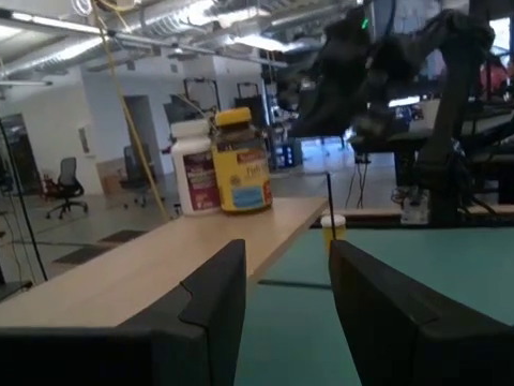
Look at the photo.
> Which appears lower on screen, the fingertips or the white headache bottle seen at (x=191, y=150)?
the fingertips
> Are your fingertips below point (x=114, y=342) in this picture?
no
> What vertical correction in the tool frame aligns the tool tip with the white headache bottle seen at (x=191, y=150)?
down 4.6 cm
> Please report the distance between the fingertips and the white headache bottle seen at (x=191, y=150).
37.7 cm
